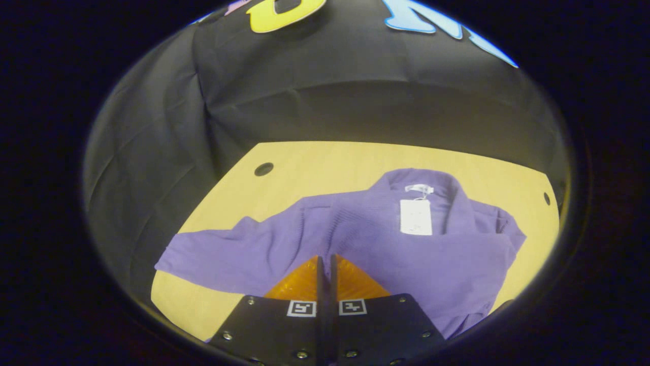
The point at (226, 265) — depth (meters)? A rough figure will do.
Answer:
It's 0.20 m away.
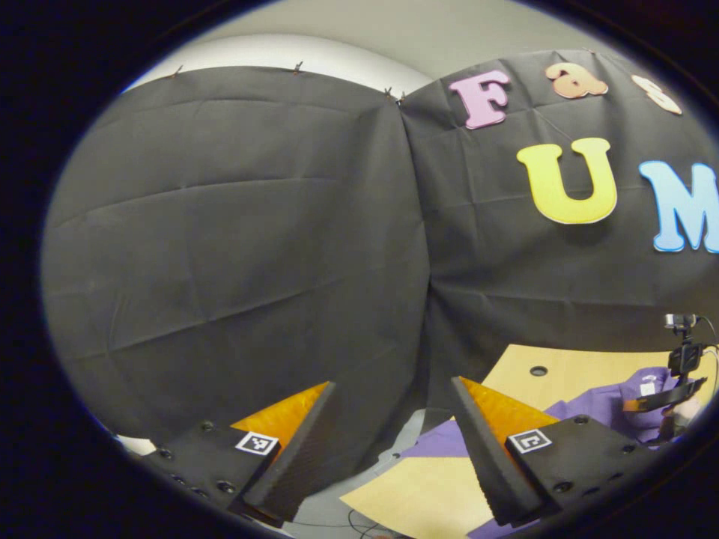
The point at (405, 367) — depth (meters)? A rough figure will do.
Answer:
It's 1.09 m away.
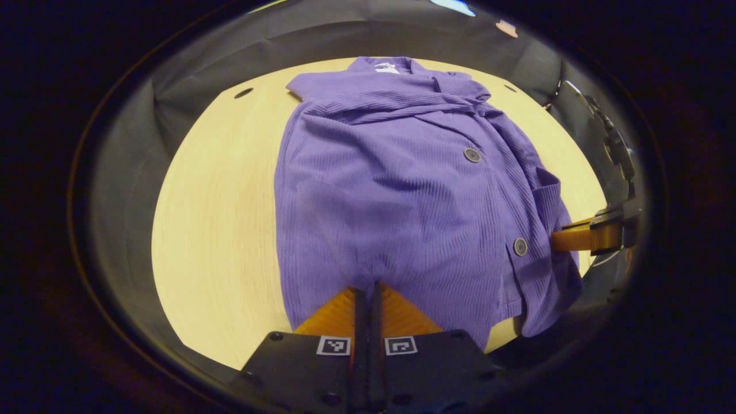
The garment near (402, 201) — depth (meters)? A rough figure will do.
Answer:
It's 0.17 m away.
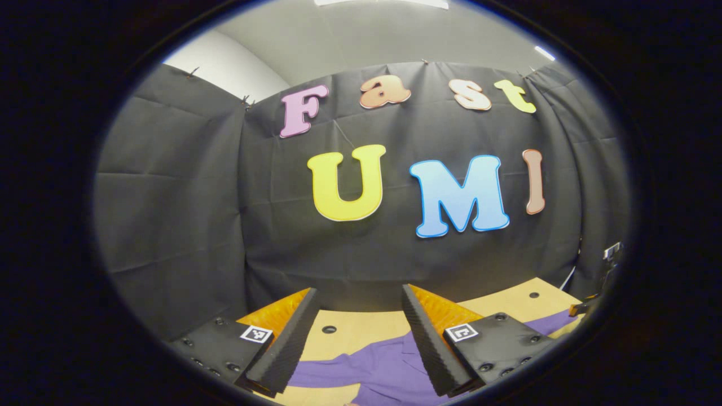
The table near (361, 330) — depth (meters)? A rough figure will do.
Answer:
It's 0.59 m away.
